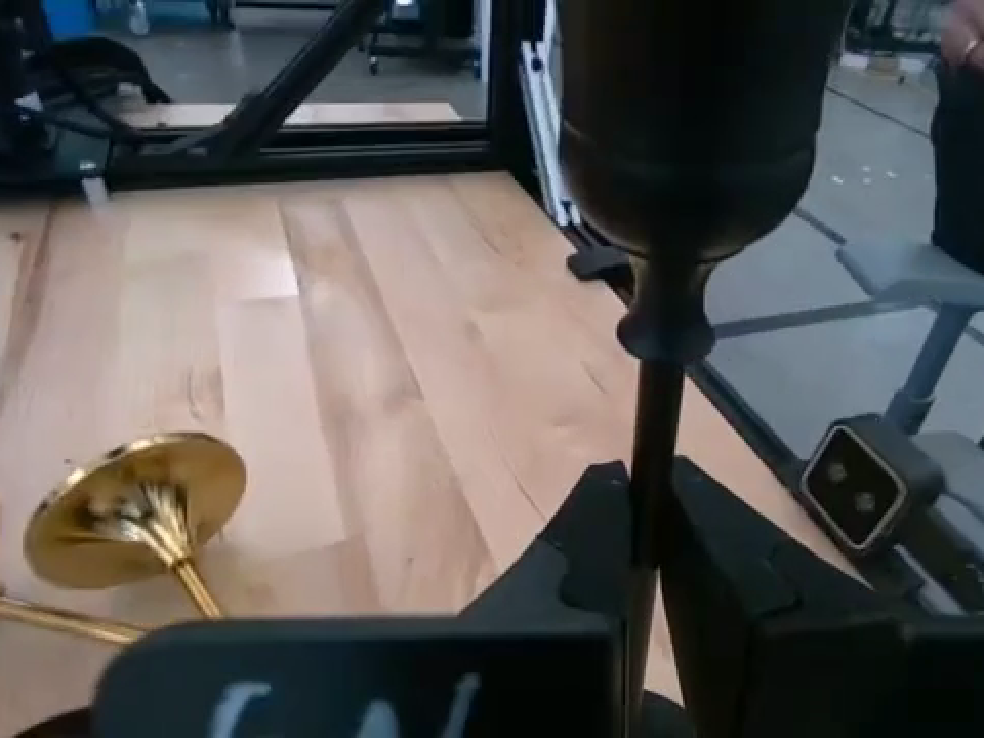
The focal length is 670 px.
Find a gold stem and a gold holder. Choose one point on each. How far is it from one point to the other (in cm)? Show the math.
Gold stem: pixel (9, 607), depth ≈ 19.8 cm
Gold holder: pixel (121, 525), depth ≈ 20.7 cm
Offset in the image plane ≈ 3.6 cm
Depth offset = 20.7 - 19.8 = 0.9 cm
Distance = √(offset in the image plane² + depth offset²) = √(3.6² + 0.9²) = 3.7 cm
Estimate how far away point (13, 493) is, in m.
0.261
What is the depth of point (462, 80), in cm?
323.1
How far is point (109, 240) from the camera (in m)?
0.411
